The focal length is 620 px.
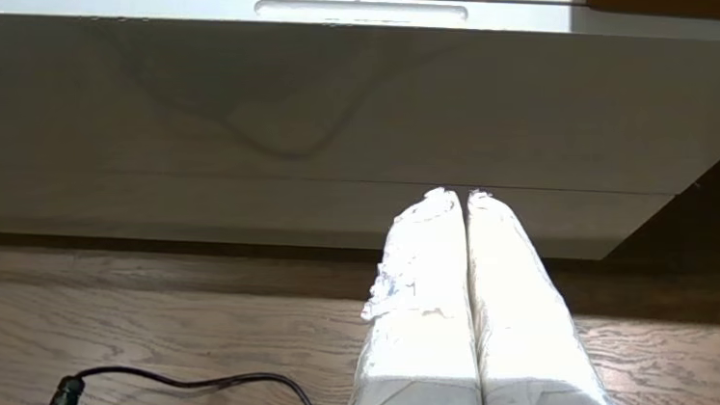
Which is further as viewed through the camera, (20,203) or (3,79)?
(20,203)

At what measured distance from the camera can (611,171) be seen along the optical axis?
521 millimetres

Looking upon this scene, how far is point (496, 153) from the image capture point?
50.6 centimetres

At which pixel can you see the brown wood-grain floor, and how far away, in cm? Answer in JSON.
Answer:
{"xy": [76, 326], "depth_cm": 92.9}

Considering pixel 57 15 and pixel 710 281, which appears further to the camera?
pixel 710 281

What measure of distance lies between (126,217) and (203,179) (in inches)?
7.88

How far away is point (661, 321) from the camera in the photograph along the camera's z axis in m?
0.849

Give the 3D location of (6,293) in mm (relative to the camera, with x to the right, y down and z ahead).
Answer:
(-520, 137, 954)

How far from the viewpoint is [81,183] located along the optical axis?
2.188 ft

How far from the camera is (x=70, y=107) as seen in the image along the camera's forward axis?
49.6 cm

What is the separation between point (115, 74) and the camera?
1.452 ft

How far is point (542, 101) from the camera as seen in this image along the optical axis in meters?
0.421

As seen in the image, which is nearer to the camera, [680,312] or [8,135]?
[8,135]

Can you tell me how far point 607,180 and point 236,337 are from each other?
1.898 ft

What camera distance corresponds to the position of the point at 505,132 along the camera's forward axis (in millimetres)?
470

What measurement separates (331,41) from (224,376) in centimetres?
63.7

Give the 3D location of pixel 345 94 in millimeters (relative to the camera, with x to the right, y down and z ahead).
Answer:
(-8, -74, 439)

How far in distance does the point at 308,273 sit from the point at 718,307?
59.9 centimetres
